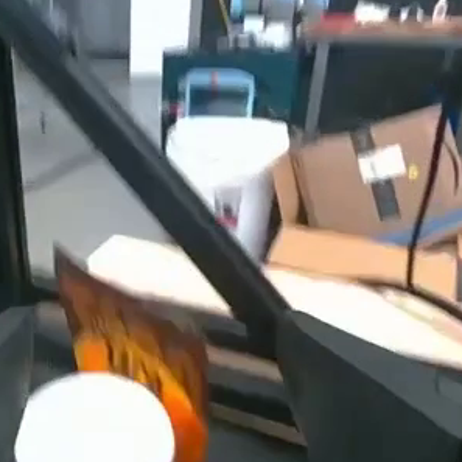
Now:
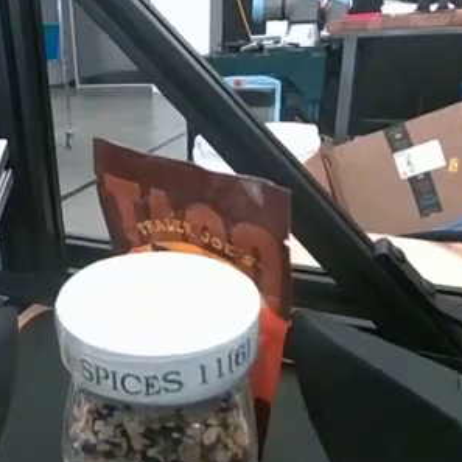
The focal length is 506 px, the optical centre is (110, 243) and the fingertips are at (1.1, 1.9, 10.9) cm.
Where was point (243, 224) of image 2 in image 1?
[175, 351]
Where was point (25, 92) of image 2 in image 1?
out of view
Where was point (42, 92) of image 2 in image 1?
[11, 149]
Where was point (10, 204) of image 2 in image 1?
out of view
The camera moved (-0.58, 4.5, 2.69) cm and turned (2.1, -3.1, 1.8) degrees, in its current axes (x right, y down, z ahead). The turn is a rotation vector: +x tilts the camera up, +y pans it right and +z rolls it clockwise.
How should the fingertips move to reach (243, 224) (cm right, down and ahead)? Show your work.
Same point in image 1: (175, 351)
Lens distortion: small
Corrected for the turn = (175, 351) rotated by (-2.1, 3.1, -1.8) degrees = (207, 369)
Shift in y = 369 - 224 = 145 px
Pixels from centre = 369 - 243 = 126 px
Depth = (focal length * move down - pixels from centre * move ahead) / shift = (506 * 4.5 - 126 * 2.69) / 145 = (2277 - 338.94) / 145 = 1938.06 / 145 = 13.4 cm
Right of the camera = (x - centre x) * depth / focal length = (243 - 110) * 13.4 / 506 = 3.5 cm
Down from the camera = (y - centre y) * depth / focal length = (224 - 243) * 13.4 / 506 = -0.5 cm
From the fingertips = (right, down, depth) - fingertips = (3.5, -0.5, 13.4) - (1.1, 1.9, 10.9) = (2.4, -2.4, 2.5) cm
Between the fingers? no
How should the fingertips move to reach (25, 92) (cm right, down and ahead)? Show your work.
Same point in image 1: out of view, so can't triangulate
Depth by eye ~ 28.0 cm
Right of the camera = (x - centre x) * depth / focal length = (25 - 110) * 28.0 / 506 = -4.7 cm
Down from the camera = (y - centre y) * depth / focal length = (92 - 243) * 28.0 / 506 = -8.4 cm
From the fingertips = (right, down, depth) - fingertips = (-4.7, -8.4, 28.0) - (1.1, 1.9, 10.9) = (-5.8, -10.3, 17.1) cm
Between the fingers? no
